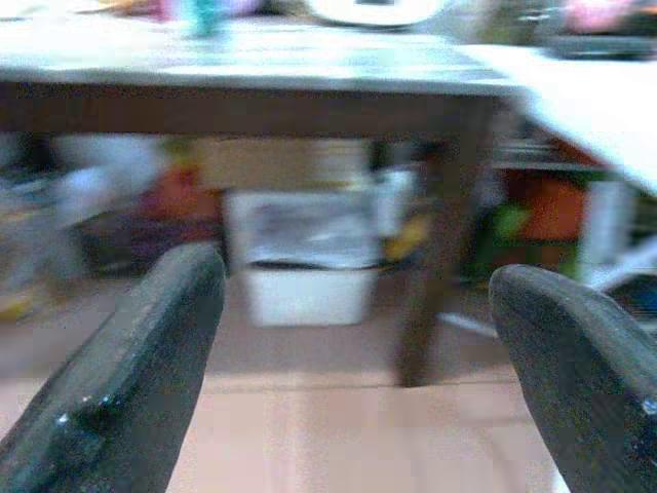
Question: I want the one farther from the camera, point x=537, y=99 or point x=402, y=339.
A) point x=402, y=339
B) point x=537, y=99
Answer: A) point x=402, y=339

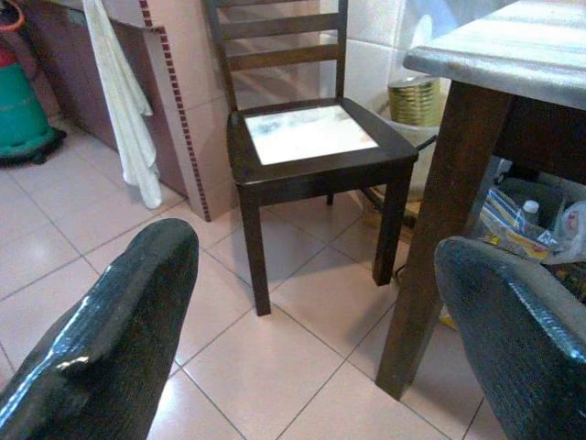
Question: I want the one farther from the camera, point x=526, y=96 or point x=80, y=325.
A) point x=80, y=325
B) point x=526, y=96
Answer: B) point x=526, y=96

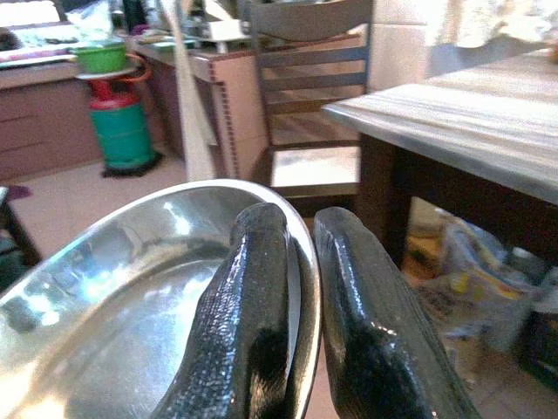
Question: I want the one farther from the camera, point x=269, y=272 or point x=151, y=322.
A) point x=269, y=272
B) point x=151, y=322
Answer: B) point x=151, y=322

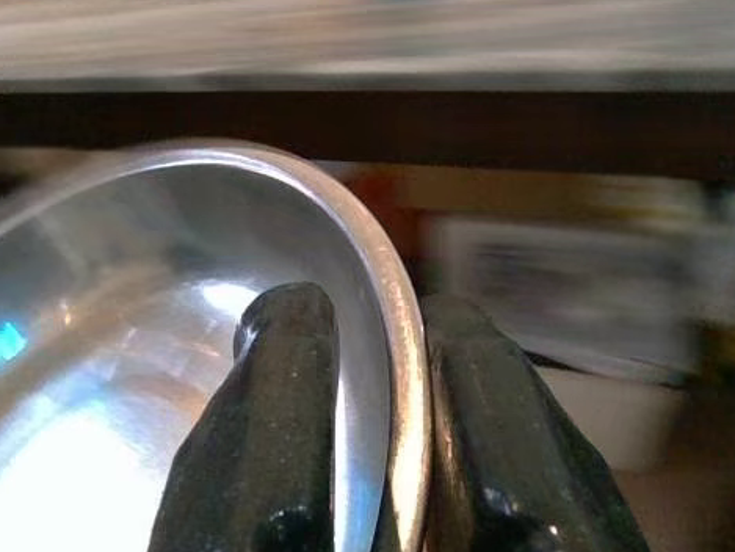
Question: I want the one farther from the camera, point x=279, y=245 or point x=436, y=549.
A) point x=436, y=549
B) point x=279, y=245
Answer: B) point x=279, y=245

